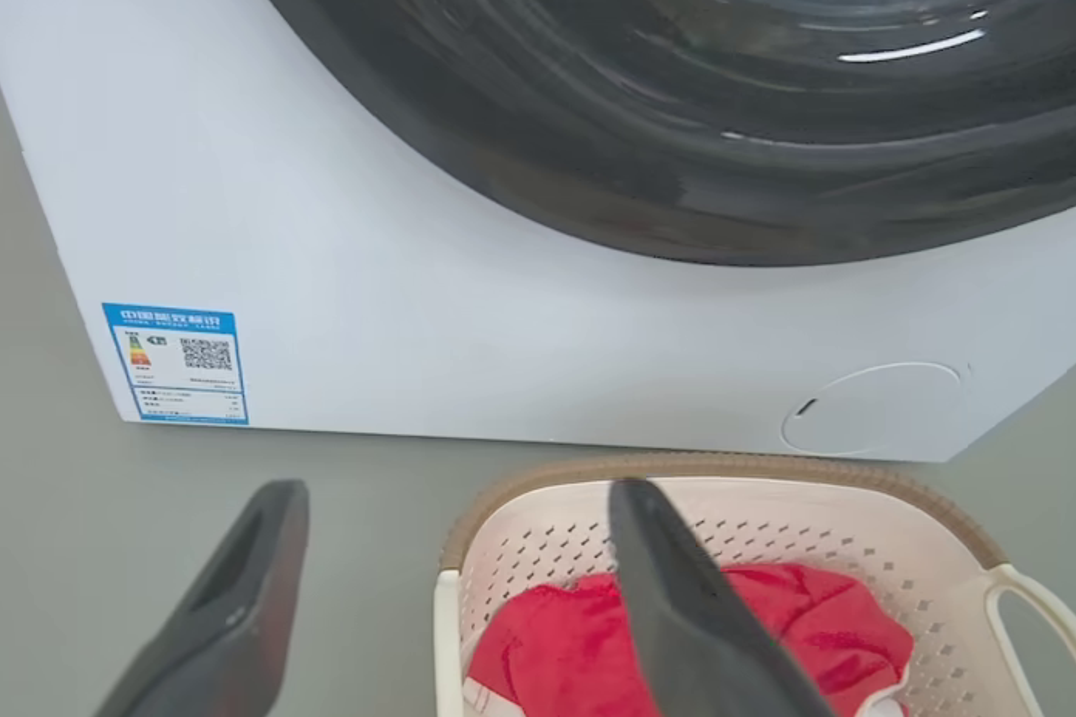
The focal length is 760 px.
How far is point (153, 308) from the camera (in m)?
0.427
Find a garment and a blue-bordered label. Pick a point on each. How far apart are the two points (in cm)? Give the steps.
Garment: at (552, 676), depth ≈ 45.3 cm
Blue-bordered label: at (173, 343), depth ≈ 45.3 cm
Difference in the image plane ≈ 30.1 cm
Depth difference = 45.3 - 45.3 = 0.0 cm
Straight-line distance = √(difference in the image plane² + depth difference²) = √(30.1² + 0.0²) = 30.1 cm
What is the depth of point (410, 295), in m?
0.430
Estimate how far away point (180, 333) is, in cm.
44.5
